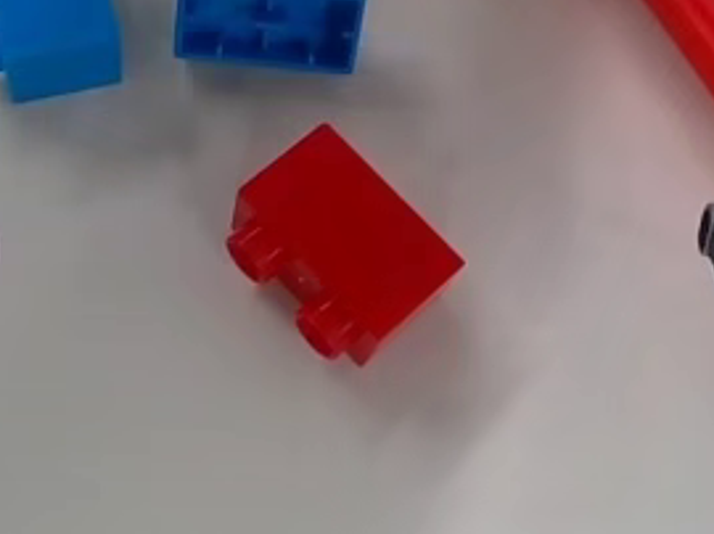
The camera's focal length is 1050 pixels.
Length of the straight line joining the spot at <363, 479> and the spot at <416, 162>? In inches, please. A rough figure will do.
2 inches
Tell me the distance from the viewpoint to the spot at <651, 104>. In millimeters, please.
194 millimeters
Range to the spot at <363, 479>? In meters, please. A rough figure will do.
0.16 meters
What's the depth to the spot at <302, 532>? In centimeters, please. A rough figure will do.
16 centimeters
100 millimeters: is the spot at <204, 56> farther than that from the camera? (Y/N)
Y
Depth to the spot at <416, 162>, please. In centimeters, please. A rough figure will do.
18 centimeters
